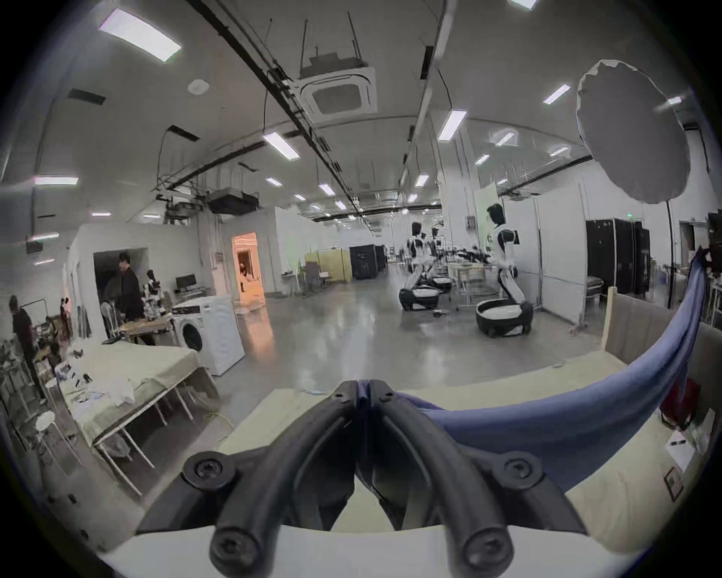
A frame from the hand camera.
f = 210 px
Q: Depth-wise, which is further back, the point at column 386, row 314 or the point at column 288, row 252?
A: point at column 288, row 252
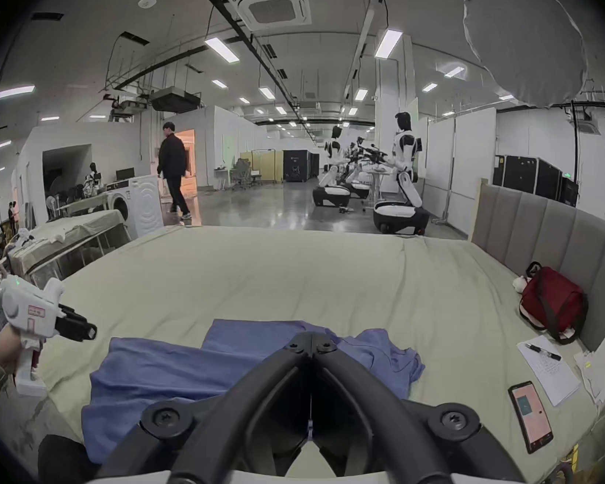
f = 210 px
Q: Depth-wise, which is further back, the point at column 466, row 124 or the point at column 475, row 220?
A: point at column 466, row 124
